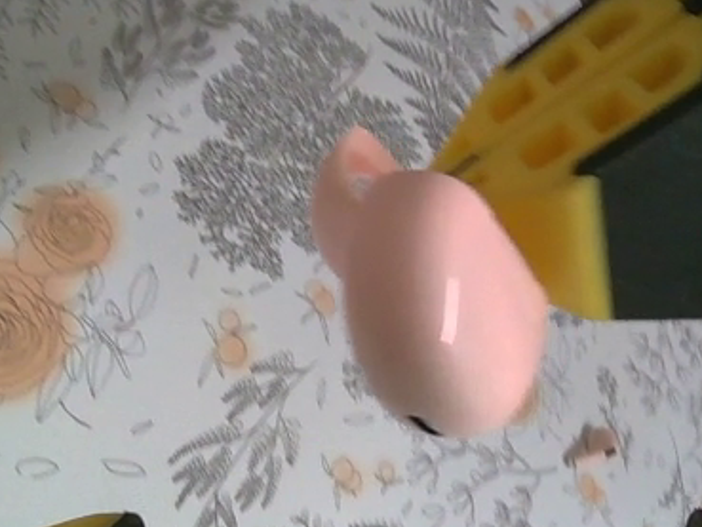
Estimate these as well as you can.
**Question:** Along the viewing direction, how far away is the pale pink earbud (inches)? Just the number.
**Answer:** 4.2

**Question:** I need the width of the pale pink earbud. I need it in inches. Just the number.
**Answer:** 1.2

**Question:** Please estimate the real-world length of the pale pink earbud, taking its longest visible dimension. I need it in inches. Just the number.
**Answer:** 2.2

